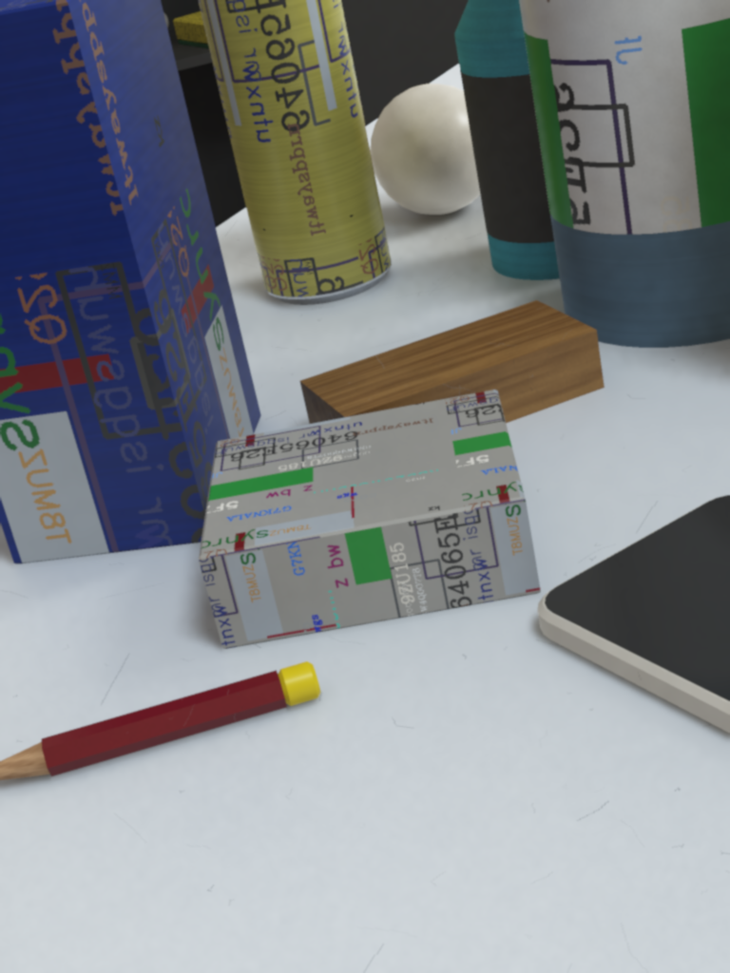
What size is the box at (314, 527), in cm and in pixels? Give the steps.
Actual size ~ 8.2 cm
Edges: (200, 548), (523, 490)
Apparent size = sqrt((523 - 200)**2 + (548 - 490)**2) = 328 px
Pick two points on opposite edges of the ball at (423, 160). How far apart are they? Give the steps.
Actual size ~ 5.4 cm
Edges: (411, 88), (432, 214)
Apparent size = sqrt((432 - 411)**2 + (214 - 88)**2) = 128 px
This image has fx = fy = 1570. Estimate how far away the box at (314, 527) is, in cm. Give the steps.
Depth = focal length * actual size / apparent size = 1570 * 8.2 / 328 = 39.2 cm
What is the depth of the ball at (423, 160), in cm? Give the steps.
Depth = focal length * actual size / apparent size = 1570 * 5.4 / 128 = 66.2 cm
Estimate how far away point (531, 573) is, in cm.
39.5
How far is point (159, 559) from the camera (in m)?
0.456
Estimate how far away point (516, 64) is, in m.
0.566
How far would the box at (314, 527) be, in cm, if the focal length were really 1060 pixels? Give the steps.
Depth = focal length * actual size / apparent size = 1060 * 8.2 / 328 = 26.5 cm
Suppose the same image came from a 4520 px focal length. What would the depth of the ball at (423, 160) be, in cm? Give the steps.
Depth = focal length * actual size / apparent size = 4520 * 5.4 / 128 = 190.7 cm
